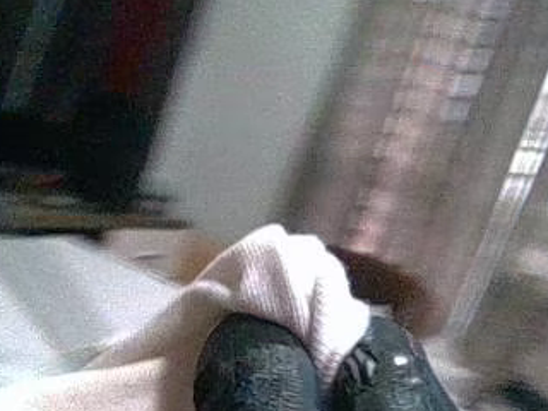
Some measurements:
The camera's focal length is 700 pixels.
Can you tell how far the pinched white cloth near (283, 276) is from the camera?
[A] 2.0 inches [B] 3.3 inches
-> B
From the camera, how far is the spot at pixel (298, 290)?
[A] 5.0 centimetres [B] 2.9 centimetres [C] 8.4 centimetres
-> C
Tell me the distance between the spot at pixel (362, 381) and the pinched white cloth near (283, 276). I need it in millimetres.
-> 19 millimetres
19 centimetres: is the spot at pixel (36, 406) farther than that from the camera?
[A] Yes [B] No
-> B
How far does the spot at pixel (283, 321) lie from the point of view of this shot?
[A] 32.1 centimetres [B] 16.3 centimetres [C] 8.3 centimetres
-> C
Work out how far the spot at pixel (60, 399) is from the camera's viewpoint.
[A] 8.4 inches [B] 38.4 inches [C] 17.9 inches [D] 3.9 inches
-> D
